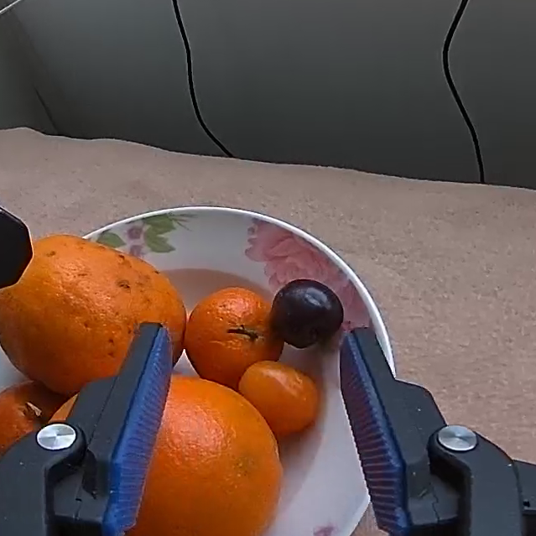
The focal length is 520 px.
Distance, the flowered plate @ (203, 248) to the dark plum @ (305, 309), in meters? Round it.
0.07 m
